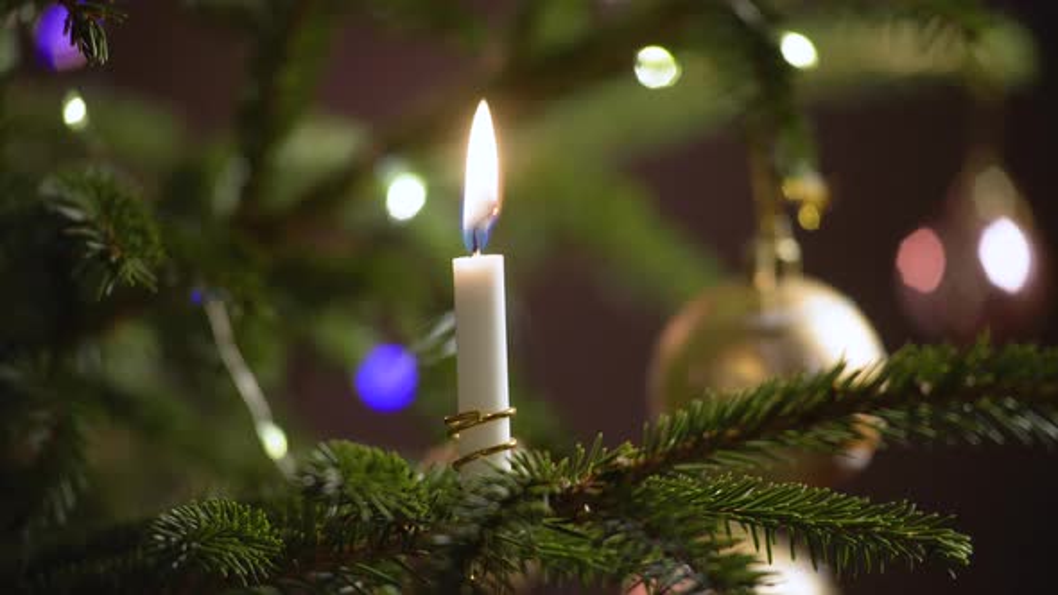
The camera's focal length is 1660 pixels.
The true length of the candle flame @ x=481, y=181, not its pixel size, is 0.037 m.
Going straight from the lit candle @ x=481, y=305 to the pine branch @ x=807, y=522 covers 0.090 m.
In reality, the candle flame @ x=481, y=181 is 0.008 m wide.
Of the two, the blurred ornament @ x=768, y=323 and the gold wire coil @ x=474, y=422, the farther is the blurred ornament.
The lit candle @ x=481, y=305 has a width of 0.011 m.
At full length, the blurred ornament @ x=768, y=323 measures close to 0.109 m.
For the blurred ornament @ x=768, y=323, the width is 0.066 m.
